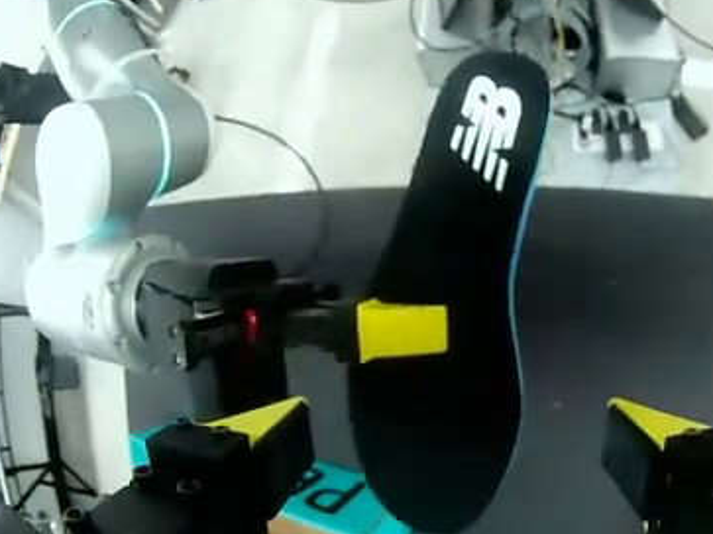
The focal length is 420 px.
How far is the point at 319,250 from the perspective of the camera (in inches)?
23.57

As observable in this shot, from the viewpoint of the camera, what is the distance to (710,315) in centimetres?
36.2

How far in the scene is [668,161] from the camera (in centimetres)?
91.2

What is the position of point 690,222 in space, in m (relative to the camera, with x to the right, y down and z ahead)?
(0.403, -0.052, 0.385)

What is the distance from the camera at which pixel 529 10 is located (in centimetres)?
91.0

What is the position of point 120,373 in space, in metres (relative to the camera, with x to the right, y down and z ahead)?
(-1.369, 0.593, 2.027)

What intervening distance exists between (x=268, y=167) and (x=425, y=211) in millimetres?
1565

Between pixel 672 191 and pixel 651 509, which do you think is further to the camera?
pixel 672 191

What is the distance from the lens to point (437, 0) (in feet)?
3.443

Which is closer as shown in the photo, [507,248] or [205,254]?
[507,248]

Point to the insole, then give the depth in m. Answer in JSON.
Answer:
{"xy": [464, 297], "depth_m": 0.187}

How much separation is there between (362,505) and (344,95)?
57.82 inches

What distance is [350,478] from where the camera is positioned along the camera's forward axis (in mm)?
513

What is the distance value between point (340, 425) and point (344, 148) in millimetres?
1162

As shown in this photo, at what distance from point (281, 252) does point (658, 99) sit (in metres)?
1.154

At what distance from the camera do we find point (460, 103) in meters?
0.191

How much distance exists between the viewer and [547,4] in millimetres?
887

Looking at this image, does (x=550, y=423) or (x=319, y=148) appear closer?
(x=550, y=423)
